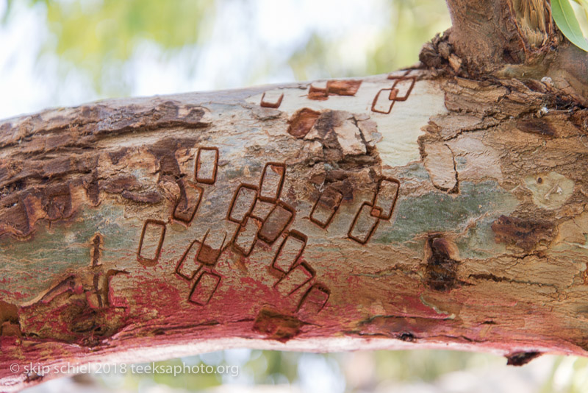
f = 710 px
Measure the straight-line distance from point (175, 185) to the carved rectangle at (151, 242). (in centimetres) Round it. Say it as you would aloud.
five centimetres
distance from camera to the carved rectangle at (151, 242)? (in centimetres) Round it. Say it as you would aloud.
fifty-three centimetres
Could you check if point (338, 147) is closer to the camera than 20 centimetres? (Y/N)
N
